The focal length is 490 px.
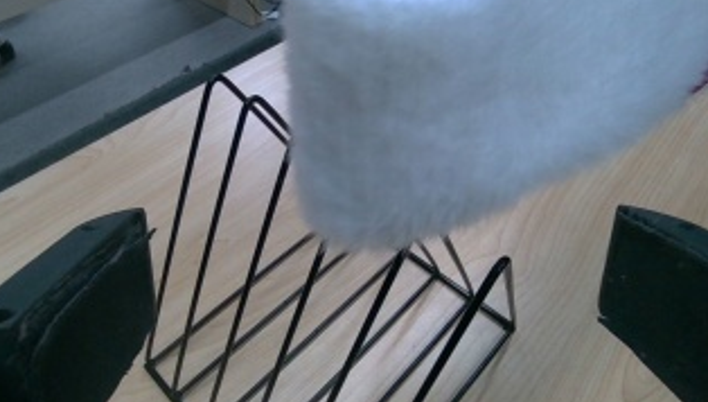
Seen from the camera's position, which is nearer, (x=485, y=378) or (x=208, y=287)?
(x=485, y=378)

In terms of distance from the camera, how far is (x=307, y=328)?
333 mm

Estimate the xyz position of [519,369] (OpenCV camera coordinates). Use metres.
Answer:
(0.106, 0.108, 0.321)

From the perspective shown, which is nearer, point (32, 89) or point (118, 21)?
point (32, 89)

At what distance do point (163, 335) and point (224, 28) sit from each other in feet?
5.245

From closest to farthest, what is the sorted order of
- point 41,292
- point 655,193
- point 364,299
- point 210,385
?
point 41,292, point 210,385, point 364,299, point 655,193

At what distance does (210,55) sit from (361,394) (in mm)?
1508

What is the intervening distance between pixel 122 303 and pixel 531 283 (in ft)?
1.094

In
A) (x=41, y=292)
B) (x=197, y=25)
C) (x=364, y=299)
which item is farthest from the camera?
(x=197, y=25)

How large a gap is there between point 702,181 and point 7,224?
23.18 inches

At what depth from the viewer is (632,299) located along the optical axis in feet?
0.277

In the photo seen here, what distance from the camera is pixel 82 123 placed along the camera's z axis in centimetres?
135.9

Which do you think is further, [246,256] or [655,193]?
[655,193]

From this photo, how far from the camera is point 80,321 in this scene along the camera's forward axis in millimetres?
66

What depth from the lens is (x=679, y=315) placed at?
76 millimetres

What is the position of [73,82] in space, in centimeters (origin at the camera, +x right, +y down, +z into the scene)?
(-88.8, -37.5, 148.5)

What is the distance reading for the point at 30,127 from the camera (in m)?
1.338

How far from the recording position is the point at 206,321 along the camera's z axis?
1.087ft

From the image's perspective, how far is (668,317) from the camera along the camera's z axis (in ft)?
0.255

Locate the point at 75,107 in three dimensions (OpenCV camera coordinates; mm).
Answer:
(-831, -279, 1403)

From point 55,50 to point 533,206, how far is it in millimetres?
1743

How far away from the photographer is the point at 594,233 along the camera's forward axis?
0.396 metres

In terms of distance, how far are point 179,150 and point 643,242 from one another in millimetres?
426
